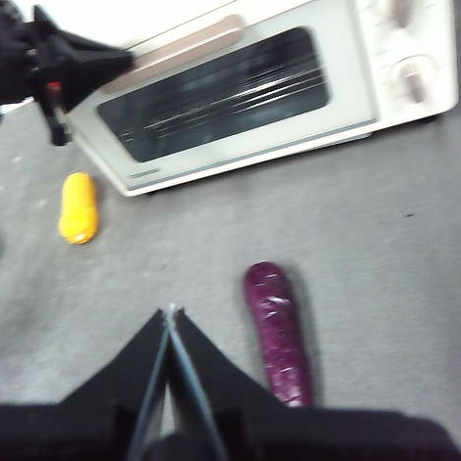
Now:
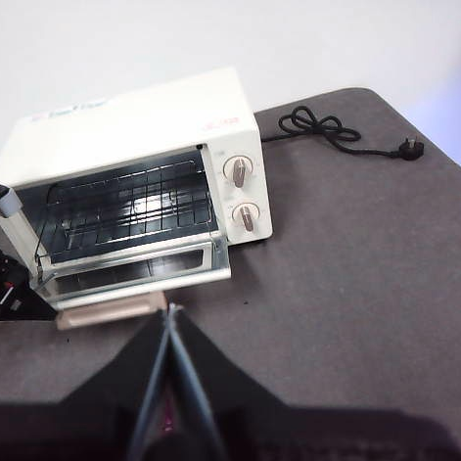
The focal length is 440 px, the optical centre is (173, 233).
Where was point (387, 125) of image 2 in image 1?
out of view
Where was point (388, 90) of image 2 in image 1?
out of view
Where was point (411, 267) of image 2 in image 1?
out of view
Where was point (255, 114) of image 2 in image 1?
out of view
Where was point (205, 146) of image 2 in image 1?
out of view
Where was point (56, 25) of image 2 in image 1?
out of view
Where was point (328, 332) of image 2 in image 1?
out of view
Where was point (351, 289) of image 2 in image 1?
out of view
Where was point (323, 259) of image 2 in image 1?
out of view
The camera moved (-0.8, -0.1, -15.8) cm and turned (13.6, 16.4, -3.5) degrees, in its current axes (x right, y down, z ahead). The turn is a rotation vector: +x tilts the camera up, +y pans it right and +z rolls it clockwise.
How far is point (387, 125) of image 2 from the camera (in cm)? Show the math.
Match in image 1: out of view, so can't triangulate
Depth ≈ 82.0 cm
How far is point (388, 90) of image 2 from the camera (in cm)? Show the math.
Match in image 1: out of view, so can't triangulate
Depth ≈ 98.6 cm
